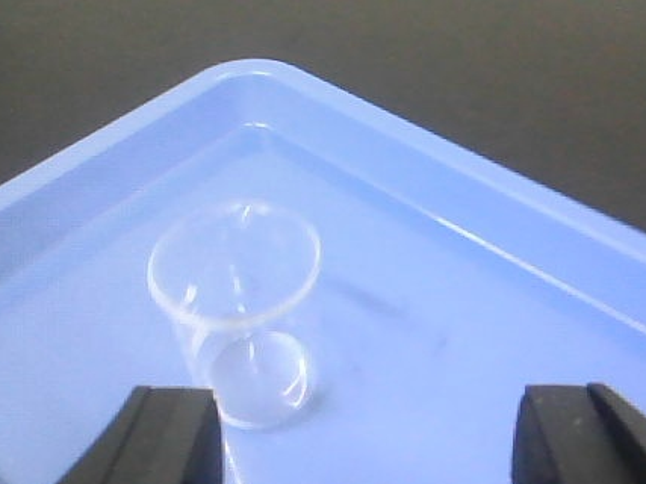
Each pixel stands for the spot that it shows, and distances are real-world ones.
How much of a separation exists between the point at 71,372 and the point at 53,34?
294mm

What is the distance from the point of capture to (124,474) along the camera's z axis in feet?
0.30

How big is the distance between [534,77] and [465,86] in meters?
0.04

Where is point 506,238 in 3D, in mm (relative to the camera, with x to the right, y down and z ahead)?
(85, -2, 340)

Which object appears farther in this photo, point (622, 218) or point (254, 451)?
point (622, 218)

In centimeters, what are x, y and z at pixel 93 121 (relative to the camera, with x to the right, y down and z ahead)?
(-13.4, -7.0, 44.8)

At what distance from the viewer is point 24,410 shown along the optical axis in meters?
0.30

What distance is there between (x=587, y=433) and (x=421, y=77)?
0.39m

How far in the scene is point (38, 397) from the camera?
1.014 feet

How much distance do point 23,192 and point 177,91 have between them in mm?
95

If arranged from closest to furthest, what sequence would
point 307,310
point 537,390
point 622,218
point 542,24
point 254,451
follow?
point 537,390, point 254,451, point 307,310, point 622,218, point 542,24

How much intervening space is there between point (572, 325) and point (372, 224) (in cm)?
10.7

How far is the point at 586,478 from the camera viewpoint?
0.09m

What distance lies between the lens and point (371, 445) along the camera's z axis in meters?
0.28

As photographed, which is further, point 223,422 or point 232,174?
point 232,174

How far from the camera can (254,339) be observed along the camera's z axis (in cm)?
32.3

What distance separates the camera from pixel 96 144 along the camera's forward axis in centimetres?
36.9

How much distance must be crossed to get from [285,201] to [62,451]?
0.519ft

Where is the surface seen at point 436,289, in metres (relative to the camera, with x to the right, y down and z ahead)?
(0.052, 0.022, 0.335)

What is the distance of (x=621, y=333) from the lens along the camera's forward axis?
30.9cm

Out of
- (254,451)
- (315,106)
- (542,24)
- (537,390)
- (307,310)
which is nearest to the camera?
(537,390)

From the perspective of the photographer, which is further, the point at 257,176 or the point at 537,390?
the point at 257,176

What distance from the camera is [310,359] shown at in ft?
1.03
